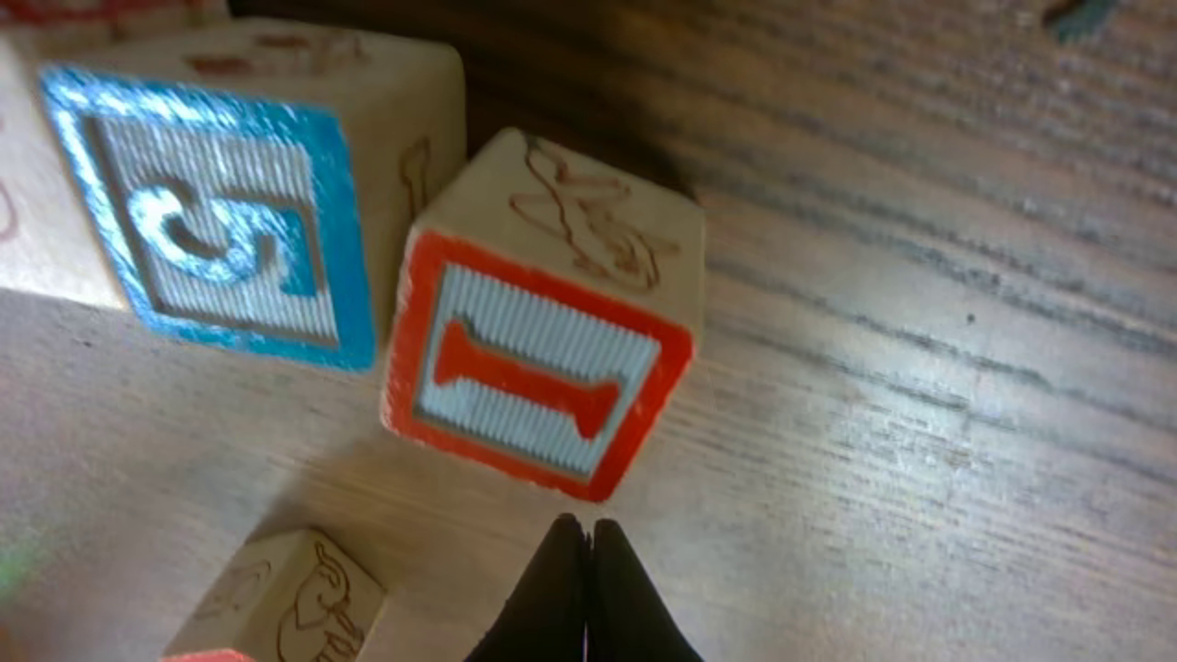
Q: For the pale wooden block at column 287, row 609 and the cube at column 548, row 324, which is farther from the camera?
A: pale wooden block
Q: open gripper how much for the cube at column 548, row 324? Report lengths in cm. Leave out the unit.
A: 2.9
